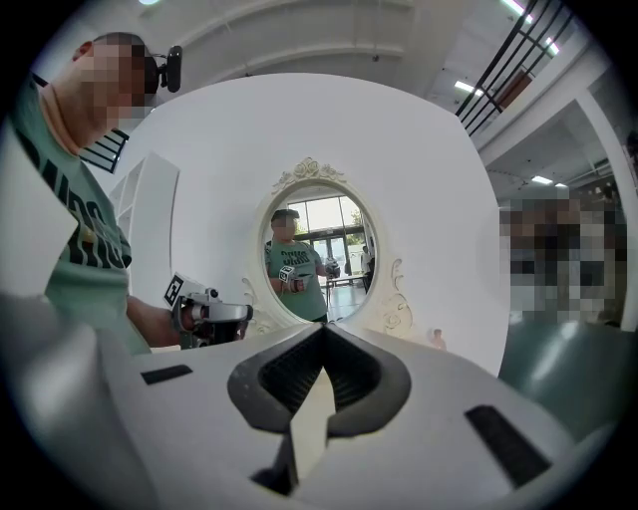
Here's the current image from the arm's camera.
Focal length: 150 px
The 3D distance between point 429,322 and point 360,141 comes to 32.2 inches.
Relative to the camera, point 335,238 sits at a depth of 23.9 inches.
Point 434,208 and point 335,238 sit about 17.3 inches from each other.
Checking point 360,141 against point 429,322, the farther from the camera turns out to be point 360,141.
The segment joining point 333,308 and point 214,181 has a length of 32.7 inches.
